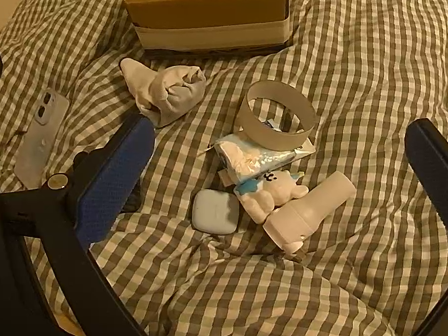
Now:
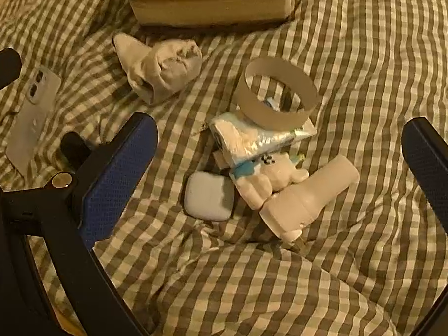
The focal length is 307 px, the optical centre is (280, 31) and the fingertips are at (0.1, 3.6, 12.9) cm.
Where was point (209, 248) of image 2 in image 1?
[216, 259]
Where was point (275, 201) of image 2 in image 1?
[277, 215]
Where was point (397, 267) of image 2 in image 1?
[393, 274]
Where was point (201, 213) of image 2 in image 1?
[208, 227]
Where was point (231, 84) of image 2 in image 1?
[233, 107]
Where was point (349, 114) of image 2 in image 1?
[345, 134]
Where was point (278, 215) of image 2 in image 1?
[280, 228]
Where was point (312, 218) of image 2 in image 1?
[312, 231]
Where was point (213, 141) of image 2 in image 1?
[218, 161]
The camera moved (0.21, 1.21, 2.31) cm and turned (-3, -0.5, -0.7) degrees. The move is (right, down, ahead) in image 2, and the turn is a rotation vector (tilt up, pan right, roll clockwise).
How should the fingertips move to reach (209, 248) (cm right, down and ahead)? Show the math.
In image 1: (216, 259)
Lens distortion: too large to triangulate
Depth by eye ≈ 25.6 cm
Right of the camera ≈ -7.4 cm
Down from the camera ≈ 22.6 cm
From the fingertips = (right, down, depth) - fingertips = (-7.4, 22.6, 25.6) - (0.1, 3.6, 12.9) = (-7.5, 19.0, 12.7) cm
Between the fingers? no
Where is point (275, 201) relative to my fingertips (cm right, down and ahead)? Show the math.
In image 1: (277, 215)
Lens distortion: too large to triangulate
Depth by eye ≈ 28.2 cm
Right of the camera ≈ -0.5 cm
Down from the camera ≈ 17.5 cm
From the fingertips = (right, down, depth) - fingertips = (-0.5, 17.5, 28.2) - (0.1, 3.6, 12.9) = (-0.6, 13.9, 15.3) cm
Between the fingers? no
